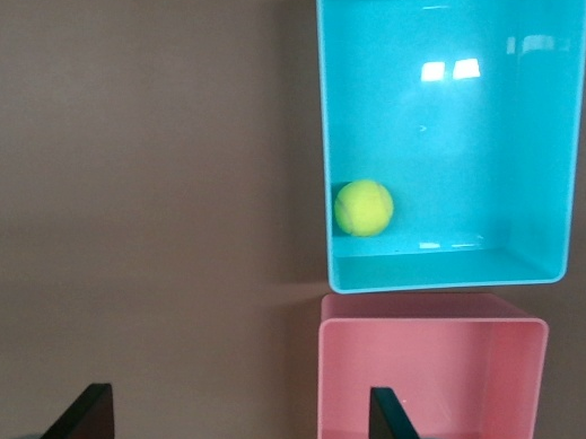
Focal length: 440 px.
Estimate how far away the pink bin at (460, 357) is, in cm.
52.5
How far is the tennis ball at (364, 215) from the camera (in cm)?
50.3
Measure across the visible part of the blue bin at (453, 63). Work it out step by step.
Real size ≈ 25.3 cm
Edge pixels: (323, 129), (578, 129)
Size in the image = 578 - 323 = 255 px
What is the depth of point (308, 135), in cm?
51.5
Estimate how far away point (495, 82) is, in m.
0.495
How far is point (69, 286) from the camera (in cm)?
56.8
